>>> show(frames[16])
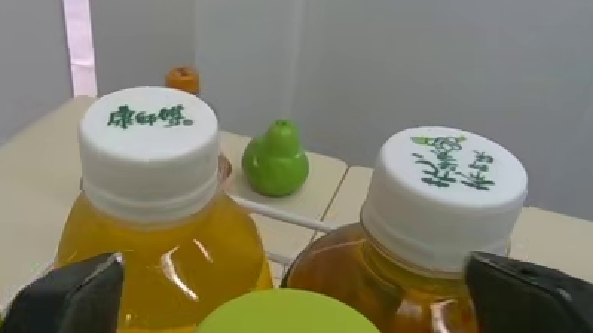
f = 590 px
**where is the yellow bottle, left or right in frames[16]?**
Left.

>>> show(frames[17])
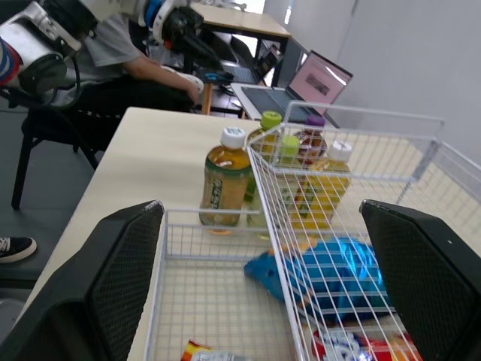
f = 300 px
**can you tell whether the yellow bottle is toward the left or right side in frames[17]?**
Right.

